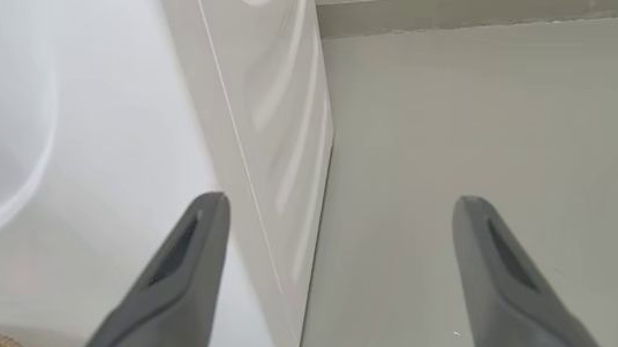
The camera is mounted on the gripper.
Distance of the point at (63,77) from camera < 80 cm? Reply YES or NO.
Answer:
YES
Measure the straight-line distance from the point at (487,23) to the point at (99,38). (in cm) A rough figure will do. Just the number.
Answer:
81
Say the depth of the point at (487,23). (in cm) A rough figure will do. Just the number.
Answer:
96
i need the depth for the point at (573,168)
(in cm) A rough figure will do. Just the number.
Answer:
69
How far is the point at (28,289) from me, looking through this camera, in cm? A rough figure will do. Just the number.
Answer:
46
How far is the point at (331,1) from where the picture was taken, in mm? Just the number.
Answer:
977
